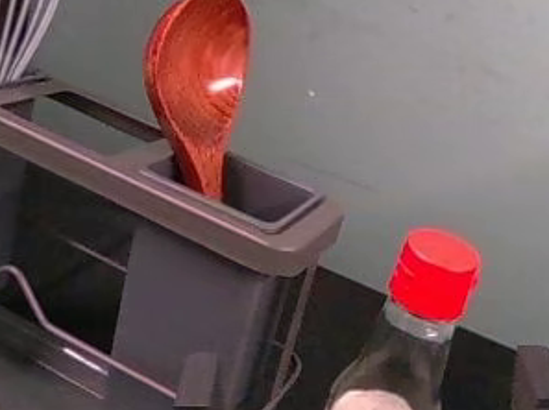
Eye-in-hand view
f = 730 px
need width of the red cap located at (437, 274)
2.9 centimetres
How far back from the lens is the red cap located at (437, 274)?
26.0 centimetres
